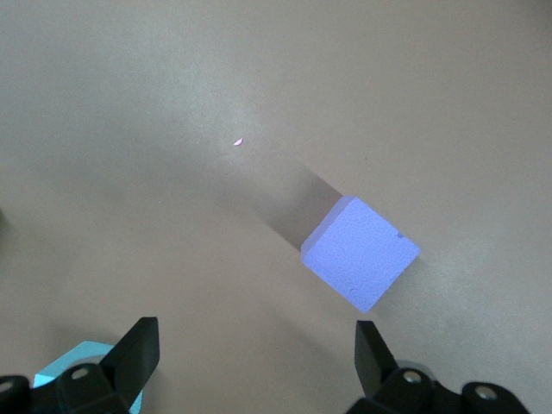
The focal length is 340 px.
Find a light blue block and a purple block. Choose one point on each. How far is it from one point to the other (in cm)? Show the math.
Light blue block: at (89, 351), depth ≈ 29.8 cm
Purple block: at (355, 250), depth ≈ 23.1 cm
Offset across the image ≈ 24.4 cm
Depth offset = 29.8 - 23.1 = 6.7 cm
Straight-line distance = √(offset across the image² + depth offset²) = √(24.4² + 6.7²) = 25.3 cm
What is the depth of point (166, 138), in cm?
30.1
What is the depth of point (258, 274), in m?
0.300
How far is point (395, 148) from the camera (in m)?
0.286
